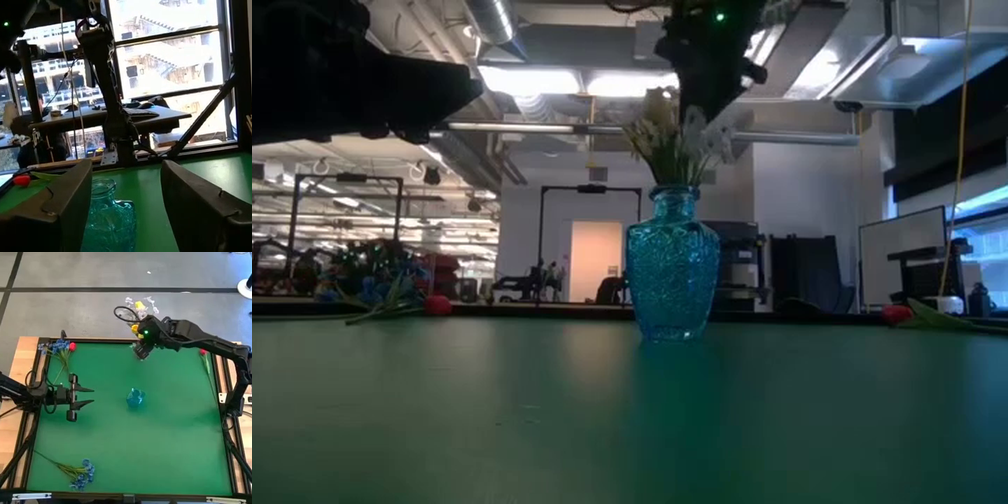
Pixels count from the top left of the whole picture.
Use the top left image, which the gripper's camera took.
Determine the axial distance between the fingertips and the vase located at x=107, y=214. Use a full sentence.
The axial distance from the jaws to the vase located at x=107, y=214 is 13.0 cm.

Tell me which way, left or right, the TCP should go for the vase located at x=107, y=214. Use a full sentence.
The side of the gripper that the vase located at x=107, y=214 is on is the left.

